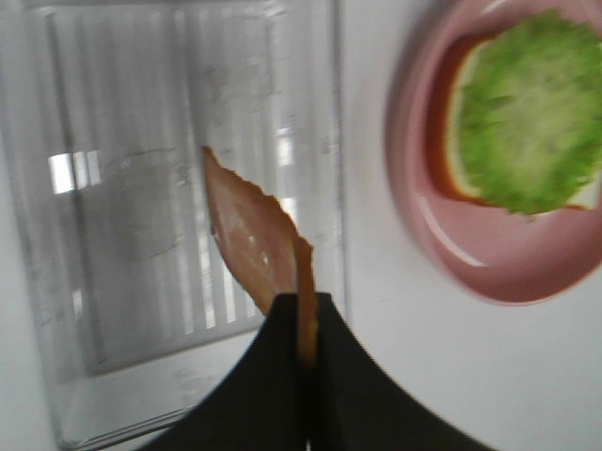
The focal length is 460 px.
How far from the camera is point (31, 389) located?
8.92 inches

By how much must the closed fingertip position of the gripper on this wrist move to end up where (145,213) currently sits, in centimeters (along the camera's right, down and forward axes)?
(-7.7, -2.7, 11.2)

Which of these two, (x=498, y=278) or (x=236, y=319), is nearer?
(x=236, y=319)

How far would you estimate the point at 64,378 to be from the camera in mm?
232

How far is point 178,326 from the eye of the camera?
0.25 meters

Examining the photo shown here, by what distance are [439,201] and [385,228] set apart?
1.52 inches

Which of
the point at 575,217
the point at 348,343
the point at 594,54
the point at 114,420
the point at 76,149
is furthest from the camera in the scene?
the point at 575,217

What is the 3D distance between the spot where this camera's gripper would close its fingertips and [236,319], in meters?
0.15

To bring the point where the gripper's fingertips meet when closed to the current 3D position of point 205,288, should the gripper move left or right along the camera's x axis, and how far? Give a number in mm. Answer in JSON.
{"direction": "left", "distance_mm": 51}

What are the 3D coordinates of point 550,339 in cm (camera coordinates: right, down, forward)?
(19.2, 10.3, 35.9)

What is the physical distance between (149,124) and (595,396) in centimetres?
41.4

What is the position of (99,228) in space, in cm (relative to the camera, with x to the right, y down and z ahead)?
(-9.7, 1.2, 22.6)

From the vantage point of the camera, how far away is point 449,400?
330mm

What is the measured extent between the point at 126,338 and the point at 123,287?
0.03 m

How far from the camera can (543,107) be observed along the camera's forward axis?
275 mm

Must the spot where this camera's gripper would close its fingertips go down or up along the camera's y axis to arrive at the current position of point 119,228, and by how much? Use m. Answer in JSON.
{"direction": "up", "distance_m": 0.020}

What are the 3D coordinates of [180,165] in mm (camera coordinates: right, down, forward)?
(-60, -20, 235)

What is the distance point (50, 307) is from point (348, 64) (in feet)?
0.65

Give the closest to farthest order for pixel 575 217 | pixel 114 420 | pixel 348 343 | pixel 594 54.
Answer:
pixel 348 343, pixel 114 420, pixel 594 54, pixel 575 217

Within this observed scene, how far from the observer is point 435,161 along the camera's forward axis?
0.27 m

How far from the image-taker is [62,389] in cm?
23.2

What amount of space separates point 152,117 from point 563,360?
1.164 feet

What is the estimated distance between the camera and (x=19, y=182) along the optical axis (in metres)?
0.21

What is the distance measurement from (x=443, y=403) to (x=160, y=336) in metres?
0.20

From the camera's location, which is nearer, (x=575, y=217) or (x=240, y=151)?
(x=240, y=151)

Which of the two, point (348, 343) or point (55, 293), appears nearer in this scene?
point (348, 343)

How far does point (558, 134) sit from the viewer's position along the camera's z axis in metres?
0.28
